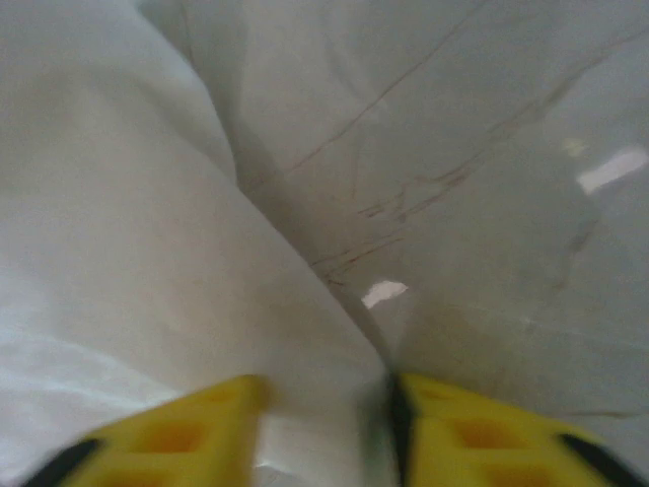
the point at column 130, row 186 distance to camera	8.4 centimeters
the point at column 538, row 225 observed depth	6.6 centimeters
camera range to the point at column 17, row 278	10.4 centimeters
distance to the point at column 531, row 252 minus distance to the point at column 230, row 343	-2.6 centimeters
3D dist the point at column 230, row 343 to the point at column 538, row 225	7.0 centimeters
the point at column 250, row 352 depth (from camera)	9.4 centimeters
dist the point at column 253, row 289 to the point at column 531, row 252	5.5 centimeters
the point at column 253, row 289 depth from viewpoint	8.7 centimeters
